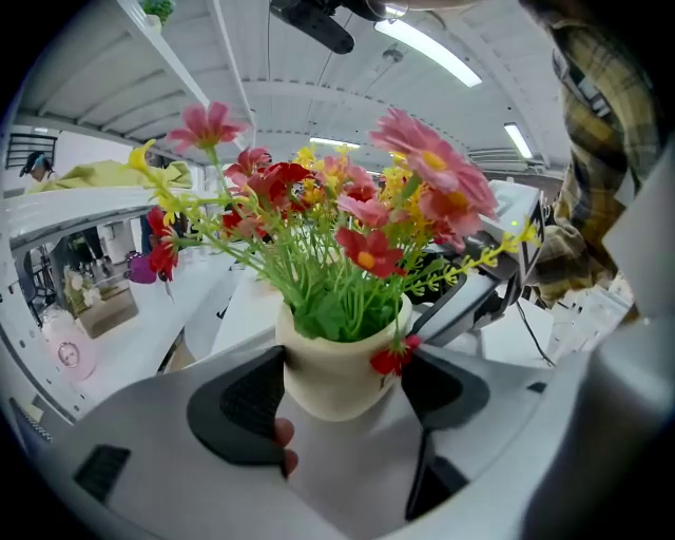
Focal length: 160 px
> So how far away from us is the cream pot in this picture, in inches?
2.2
